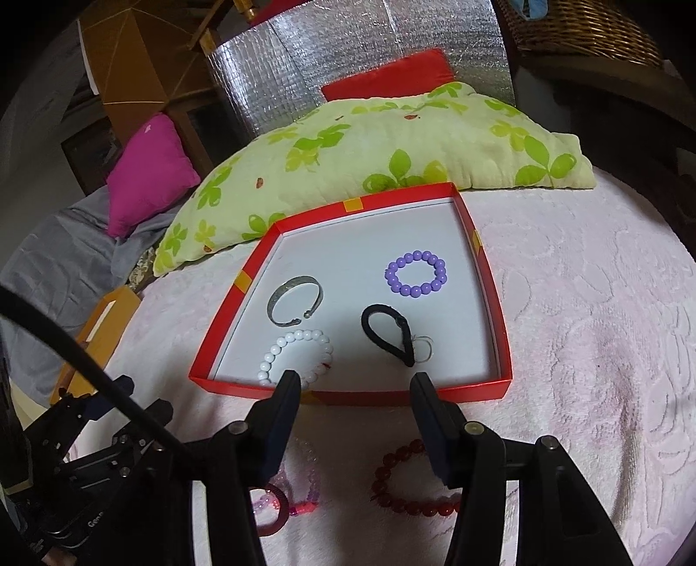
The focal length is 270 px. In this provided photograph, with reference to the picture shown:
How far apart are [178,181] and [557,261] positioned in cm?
90.6

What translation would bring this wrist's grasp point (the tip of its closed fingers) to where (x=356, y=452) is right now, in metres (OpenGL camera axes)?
(0.001, -0.061, -0.031)

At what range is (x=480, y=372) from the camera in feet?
0.551

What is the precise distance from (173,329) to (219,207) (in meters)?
0.230

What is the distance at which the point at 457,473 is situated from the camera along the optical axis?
0.064 meters

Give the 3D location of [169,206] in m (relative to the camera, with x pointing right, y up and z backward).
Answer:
(-0.581, 0.318, -0.659)

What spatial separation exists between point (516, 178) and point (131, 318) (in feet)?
2.599

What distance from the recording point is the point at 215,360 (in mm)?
252

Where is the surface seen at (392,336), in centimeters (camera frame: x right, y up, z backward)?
(3.1, -2.4, -21.1)

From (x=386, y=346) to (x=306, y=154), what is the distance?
325 millimetres

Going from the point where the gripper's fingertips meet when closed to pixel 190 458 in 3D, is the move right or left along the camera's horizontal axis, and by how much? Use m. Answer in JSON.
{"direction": "left", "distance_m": 0.053}

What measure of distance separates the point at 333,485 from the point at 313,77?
3.401 feet

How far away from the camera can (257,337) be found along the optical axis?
10.29 inches

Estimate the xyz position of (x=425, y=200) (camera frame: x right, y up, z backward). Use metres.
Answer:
(0.096, 0.139, -0.324)

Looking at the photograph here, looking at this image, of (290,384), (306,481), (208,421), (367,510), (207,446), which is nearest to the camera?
(207,446)

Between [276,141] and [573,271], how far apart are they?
50.2 centimetres

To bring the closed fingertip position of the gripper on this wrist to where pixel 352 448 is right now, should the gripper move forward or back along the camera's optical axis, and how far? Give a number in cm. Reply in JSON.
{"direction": "forward", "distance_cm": 3.4}

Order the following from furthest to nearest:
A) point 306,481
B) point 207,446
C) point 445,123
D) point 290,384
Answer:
point 445,123
point 306,481
point 290,384
point 207,446

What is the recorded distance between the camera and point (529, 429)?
0.430 ft

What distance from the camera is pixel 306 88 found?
0.691 m

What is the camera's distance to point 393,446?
0.156 meters

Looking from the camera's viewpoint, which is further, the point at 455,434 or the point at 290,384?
the point at 290,384

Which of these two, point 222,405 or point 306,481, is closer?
point 306,481

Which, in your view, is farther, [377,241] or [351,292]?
[377,241]

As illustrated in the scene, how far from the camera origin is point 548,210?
0.263 m

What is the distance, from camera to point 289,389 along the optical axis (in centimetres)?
10.4

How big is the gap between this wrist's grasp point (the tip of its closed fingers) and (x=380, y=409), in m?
0.061
